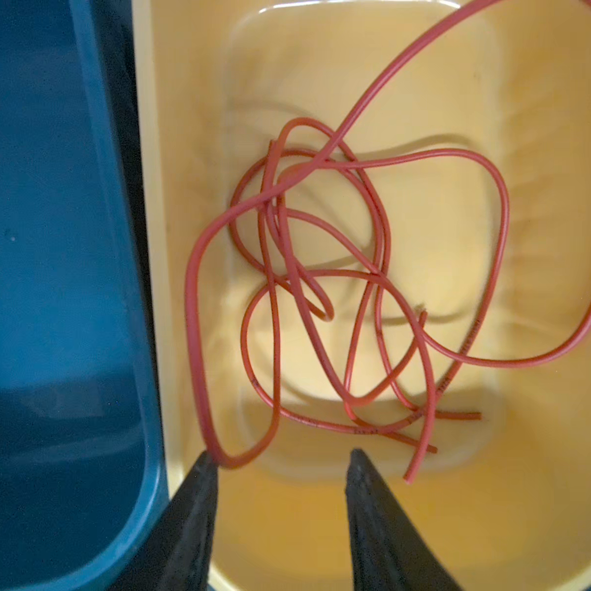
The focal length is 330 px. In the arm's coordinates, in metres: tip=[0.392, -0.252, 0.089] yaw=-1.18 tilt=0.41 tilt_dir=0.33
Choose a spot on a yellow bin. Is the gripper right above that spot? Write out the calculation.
Yellow bin: pixel (157, 254)
Where the gripper would land: (278, 385)
Offset right in the image ≈ -0.037 m
Offset up in the image ≈ 0.059 m
Image right, in the arm's axes = (cos(yaw), sin(yaw)) = (cos(-1.18), sin(-1.18)) = (0.381, -0.925)
Image up, in the arm's axes = (-sin(yaw), cos(yaw)) = (0.925, 0.381)
Move = offset right × image right + offset up × image up = -0.037 × (0.381, -0.925) + 0.059 × (0.925, 0.381) = (0.040, 0.057) m
Goal = tip + move = (0.392, -0.252) + (0.040, 0.057) = (0.432, -0.195) m
Distance to move = √(0.040² + 0.057²) = 0.070 m
Lined up (within 0.02 m)? 0.070 ≥ 0.02, so no
